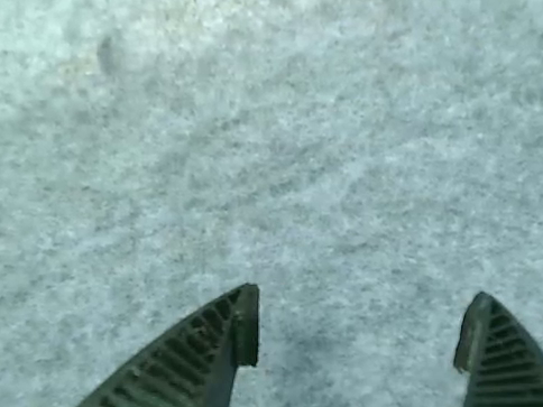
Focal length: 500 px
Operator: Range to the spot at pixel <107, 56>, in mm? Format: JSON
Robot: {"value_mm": 141}
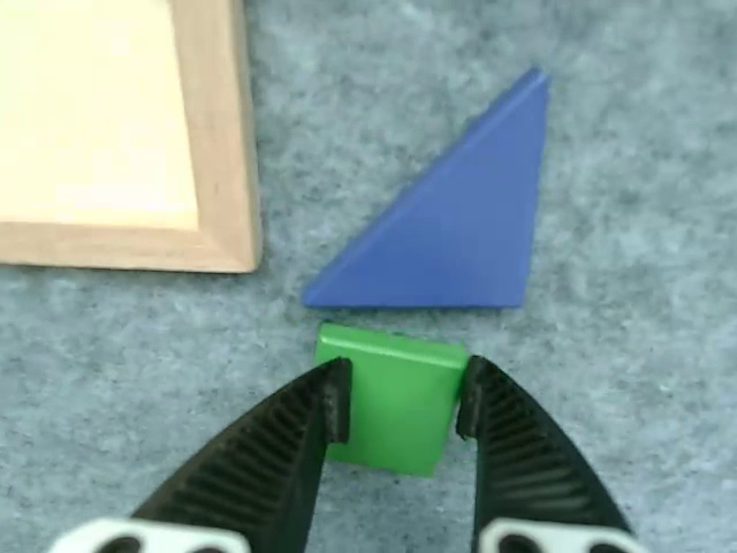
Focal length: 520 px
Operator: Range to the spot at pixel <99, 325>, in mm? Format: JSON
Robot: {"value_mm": 117}
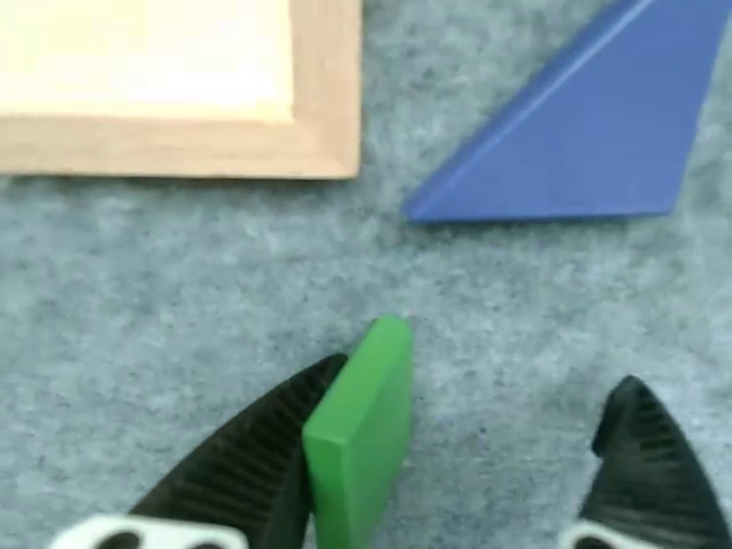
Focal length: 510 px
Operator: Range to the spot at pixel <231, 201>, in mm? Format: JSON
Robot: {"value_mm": 94}
